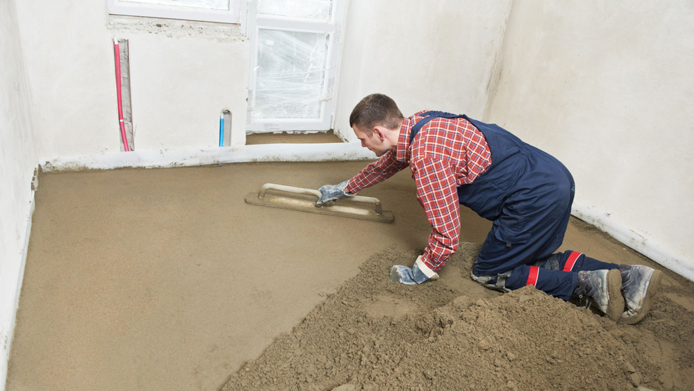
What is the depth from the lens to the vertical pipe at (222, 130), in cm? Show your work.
Opposite edges: (222, 113), (221, 146)
Actual size parallel to the image plane ≈ 23.1 cm
Apparent size = √((222 - 221)² + (146 - 113)²) = 33 px
Focal length ≈ 450 px
Distance = focal length × actual size / apparent size = 450 × 23.1 / 33 = 315.0 cm
